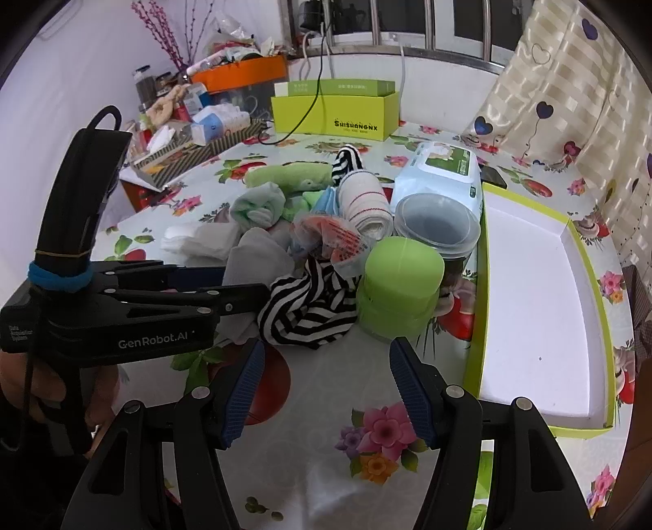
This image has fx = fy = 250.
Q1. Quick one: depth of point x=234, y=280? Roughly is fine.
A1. About 17 cm.

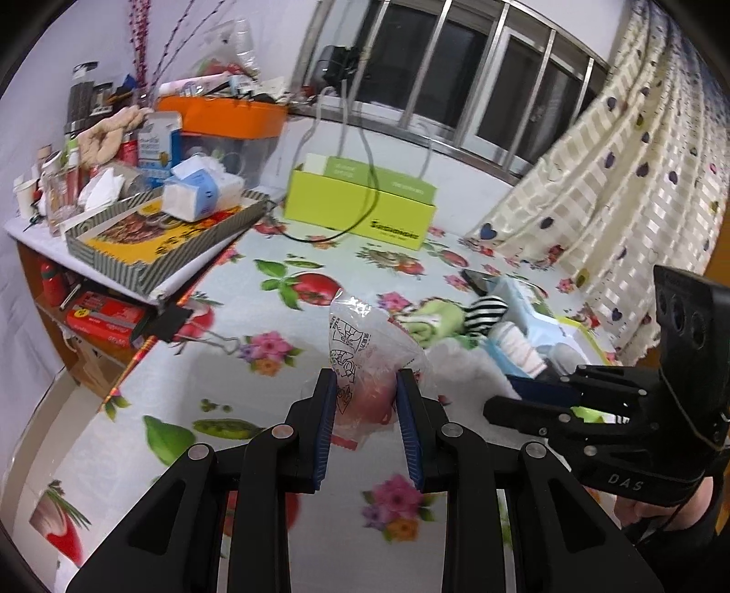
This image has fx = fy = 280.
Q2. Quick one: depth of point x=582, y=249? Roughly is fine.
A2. About 64 cm.

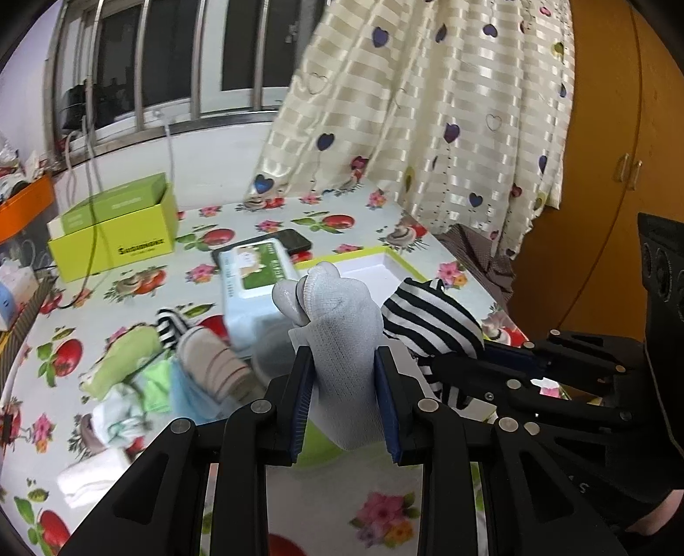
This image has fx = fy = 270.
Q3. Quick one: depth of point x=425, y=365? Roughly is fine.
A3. About 14 cm.

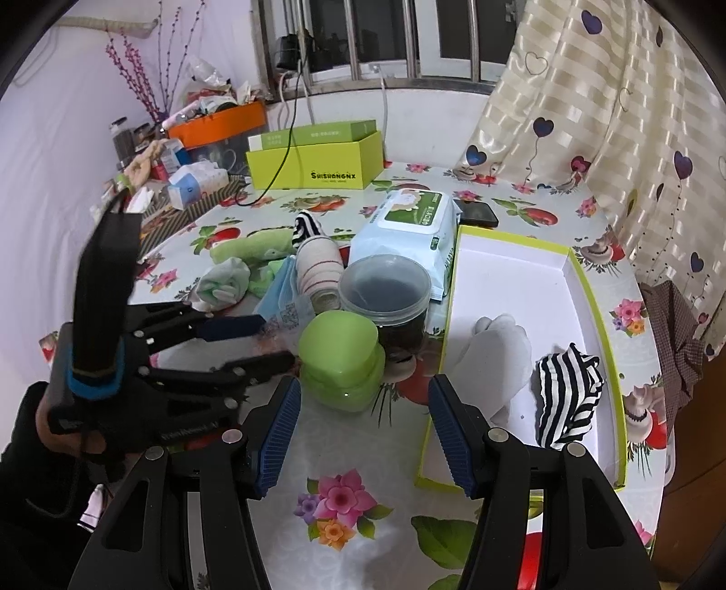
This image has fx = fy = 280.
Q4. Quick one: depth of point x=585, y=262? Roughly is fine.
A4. About 30 cm.

